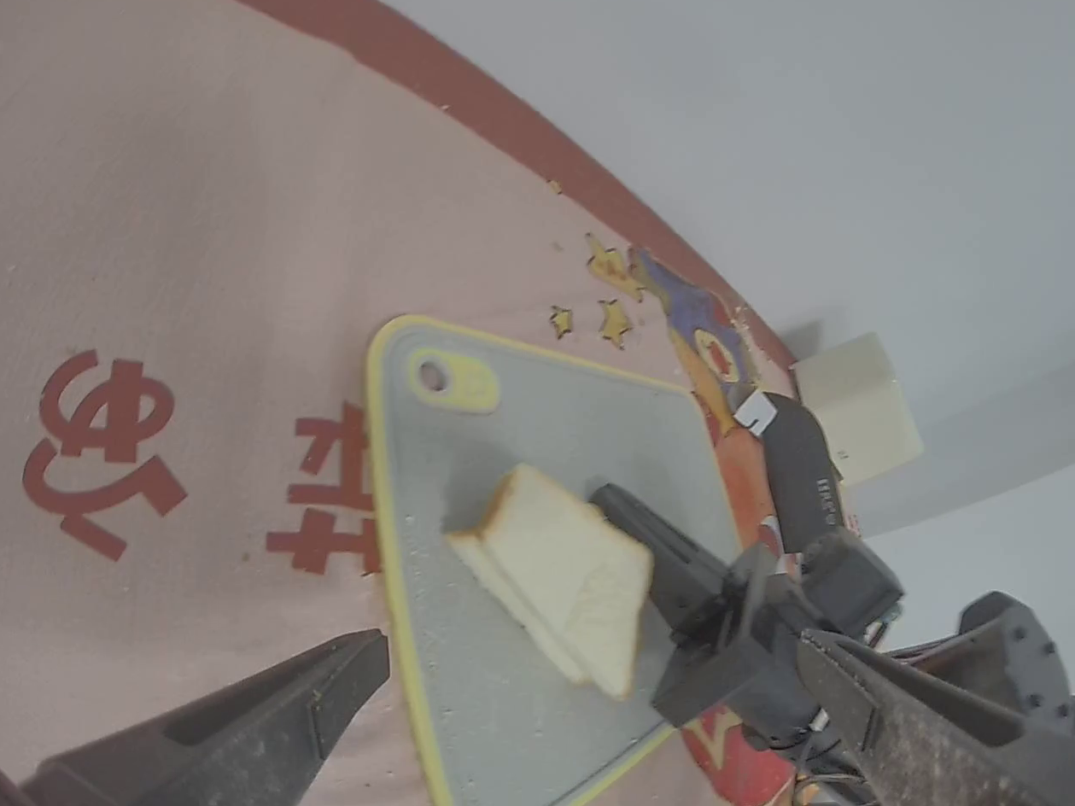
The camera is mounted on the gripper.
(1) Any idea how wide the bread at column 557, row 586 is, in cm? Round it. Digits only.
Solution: 5
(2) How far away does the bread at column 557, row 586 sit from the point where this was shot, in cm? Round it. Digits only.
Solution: 15
